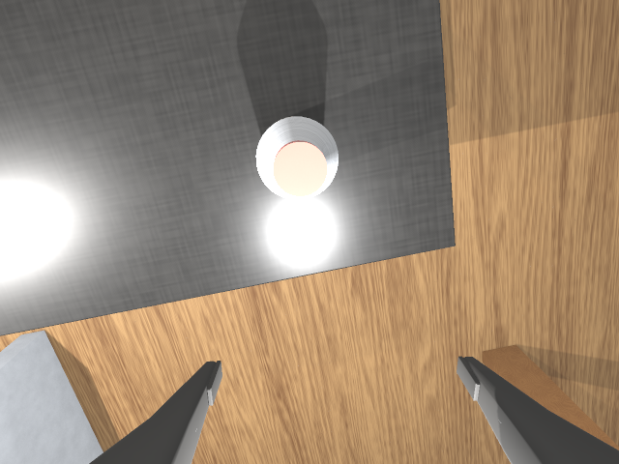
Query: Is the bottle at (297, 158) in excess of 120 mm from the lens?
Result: Yes.
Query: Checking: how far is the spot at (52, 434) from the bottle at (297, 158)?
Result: Approx. 1306 mm.
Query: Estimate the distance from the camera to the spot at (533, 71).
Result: Approx. 968 mm.
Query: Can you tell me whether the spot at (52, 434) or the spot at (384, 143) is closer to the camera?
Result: The spot at (384, 143).
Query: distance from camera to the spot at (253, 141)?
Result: Approx. 348 mm.
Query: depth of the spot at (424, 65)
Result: Approx. 337 mm.
